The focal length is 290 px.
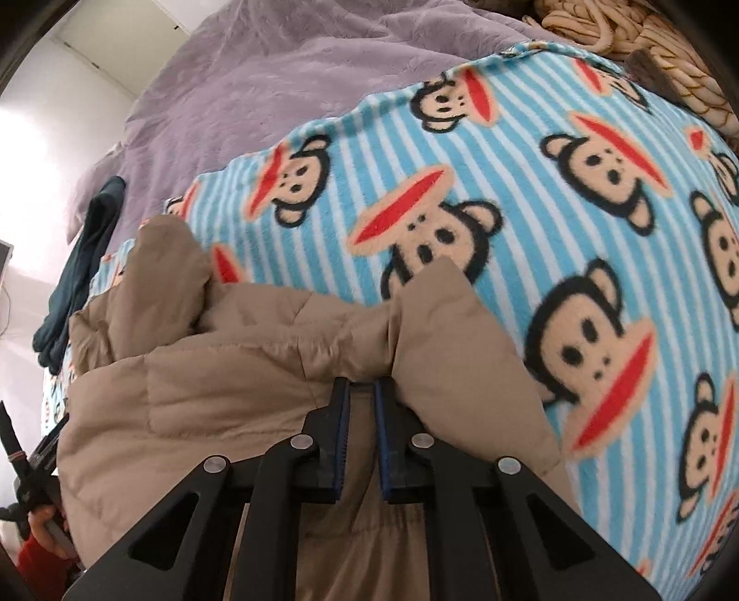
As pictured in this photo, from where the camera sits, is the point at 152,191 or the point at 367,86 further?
the point at 152,191

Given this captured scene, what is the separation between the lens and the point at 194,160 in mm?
274

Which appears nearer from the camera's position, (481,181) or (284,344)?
(284,344)

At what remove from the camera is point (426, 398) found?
97 millimetres

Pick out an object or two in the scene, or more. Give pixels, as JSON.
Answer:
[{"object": "knotted rope cushion", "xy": [681, 68]}]

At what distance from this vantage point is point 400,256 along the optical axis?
14.5cm

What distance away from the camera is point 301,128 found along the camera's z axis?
197 millimetres

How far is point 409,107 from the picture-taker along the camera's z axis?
0.175 meters

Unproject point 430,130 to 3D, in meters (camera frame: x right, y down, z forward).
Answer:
(0.047, -0.128, 0.162)

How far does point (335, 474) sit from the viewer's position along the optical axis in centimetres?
6.6

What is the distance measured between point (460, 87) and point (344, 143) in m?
0.108

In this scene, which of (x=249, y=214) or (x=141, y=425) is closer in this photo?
(x=141, y=425)

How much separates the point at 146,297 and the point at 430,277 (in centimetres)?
15.8

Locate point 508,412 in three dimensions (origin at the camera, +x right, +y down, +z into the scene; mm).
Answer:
(49, 32, 82)

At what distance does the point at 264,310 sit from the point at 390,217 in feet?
0.284

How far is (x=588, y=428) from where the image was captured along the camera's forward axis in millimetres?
87

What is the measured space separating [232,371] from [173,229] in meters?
0.113

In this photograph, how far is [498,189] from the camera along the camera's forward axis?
0.435 ft
